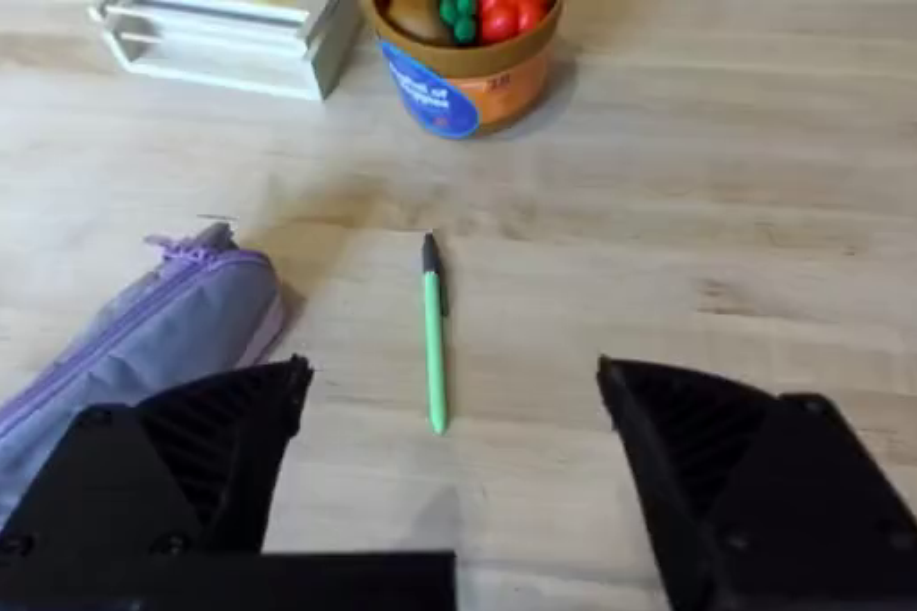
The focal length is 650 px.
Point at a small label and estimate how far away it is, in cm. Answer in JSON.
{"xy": [437, 104], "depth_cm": 47.4}
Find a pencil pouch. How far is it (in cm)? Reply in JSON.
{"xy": [192, 322], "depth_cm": 37.1}
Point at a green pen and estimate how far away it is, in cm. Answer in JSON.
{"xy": [433, 267], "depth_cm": 45.6}
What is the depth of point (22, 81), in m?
0.571
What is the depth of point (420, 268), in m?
0.465
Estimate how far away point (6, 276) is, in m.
0.479
